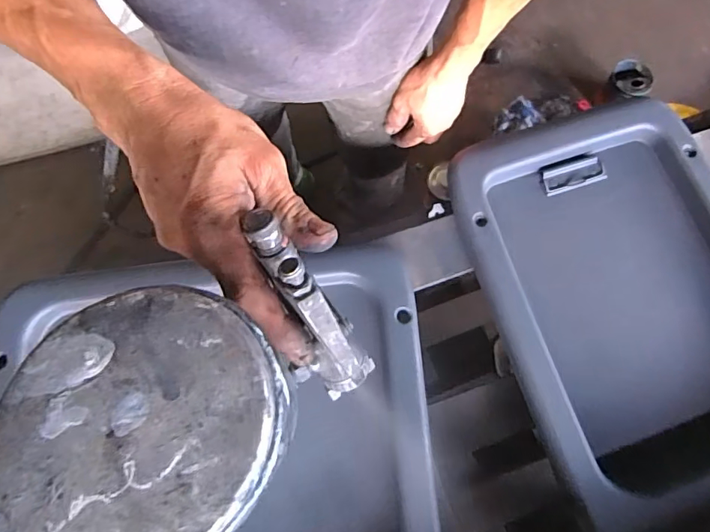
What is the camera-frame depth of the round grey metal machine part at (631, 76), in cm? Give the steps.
Edge pixels: (609, 79), (653, 79)
True size across the view ≈ 11.7 cm
Apparent size = 653 - 609 = 44 px
Focal length ≈ 500 px
Distance = focal length · true size / apparent size = 500 · 11.7 / 44 = 133.0 cm
